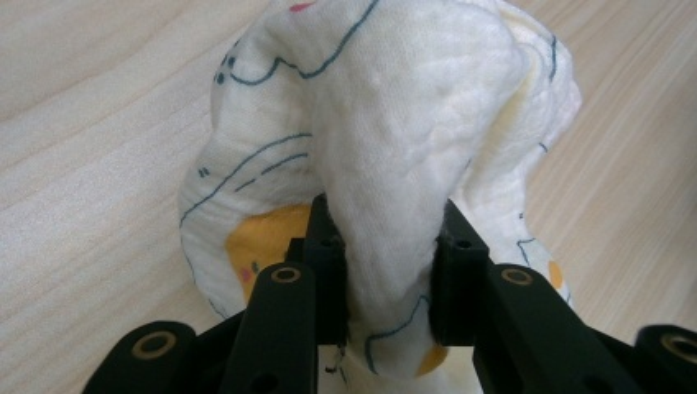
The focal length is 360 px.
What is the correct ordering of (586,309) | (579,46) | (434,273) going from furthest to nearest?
(579,46) → (586,309) → (434,273)

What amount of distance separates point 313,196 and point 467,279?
0.050m

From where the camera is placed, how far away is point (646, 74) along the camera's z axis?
21.0cm

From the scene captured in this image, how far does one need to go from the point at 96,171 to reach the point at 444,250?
0.387ft

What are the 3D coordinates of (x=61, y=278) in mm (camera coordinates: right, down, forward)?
(-93, 26, 115)

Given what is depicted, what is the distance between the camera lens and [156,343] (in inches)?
2.23

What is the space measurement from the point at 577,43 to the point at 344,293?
0.204 meters

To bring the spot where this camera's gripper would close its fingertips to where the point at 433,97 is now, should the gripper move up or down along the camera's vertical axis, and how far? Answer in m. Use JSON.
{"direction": "up", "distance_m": 0.029}

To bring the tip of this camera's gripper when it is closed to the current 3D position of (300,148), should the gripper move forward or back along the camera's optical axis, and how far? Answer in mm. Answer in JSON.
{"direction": "back", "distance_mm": 18}

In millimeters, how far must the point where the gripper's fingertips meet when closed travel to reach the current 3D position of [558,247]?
113

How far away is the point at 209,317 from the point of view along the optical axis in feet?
0.363

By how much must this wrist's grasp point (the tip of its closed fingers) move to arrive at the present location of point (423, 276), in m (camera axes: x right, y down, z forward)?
(0.007, 0.011, -0.033)

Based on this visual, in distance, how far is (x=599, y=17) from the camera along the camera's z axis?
205 millimetres

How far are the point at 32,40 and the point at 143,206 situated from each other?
67 millimetres

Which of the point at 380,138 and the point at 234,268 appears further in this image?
the point at 234,268

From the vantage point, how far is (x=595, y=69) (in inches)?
7.81

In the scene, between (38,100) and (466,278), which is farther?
(38,100)

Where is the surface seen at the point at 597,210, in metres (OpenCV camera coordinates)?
(0.130, 0.007, 0.186)

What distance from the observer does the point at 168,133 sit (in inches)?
5.10

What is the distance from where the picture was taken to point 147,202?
12.5cm

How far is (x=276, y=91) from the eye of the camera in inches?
3.63

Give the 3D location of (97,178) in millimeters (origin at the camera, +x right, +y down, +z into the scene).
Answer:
(-86, -7, 121)

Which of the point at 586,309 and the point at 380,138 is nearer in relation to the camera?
the point at 380,138

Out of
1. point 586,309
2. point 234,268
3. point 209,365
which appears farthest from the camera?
point 586,309

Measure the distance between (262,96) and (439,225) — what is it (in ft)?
0.183

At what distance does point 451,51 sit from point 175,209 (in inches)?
3.92

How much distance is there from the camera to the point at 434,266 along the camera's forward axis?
82 millimetres
